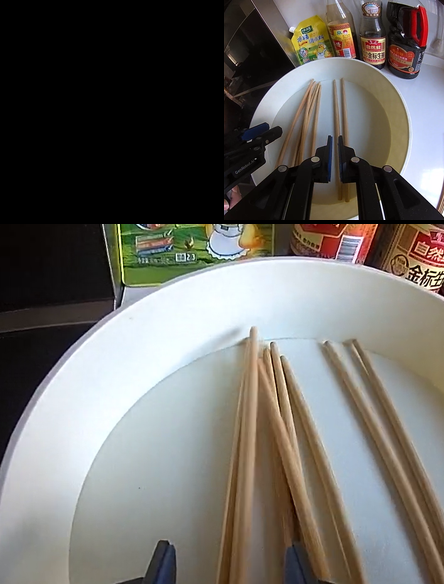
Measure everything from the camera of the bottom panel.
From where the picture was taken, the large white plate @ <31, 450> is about 5.4 in away.
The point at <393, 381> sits 9.0 in from the camera.
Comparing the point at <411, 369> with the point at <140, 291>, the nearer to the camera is the point at <411, 369>.
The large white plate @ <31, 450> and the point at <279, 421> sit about 4.8 in from each other.
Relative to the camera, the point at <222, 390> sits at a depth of 8.5 in.
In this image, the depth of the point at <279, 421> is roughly 7.9 in.
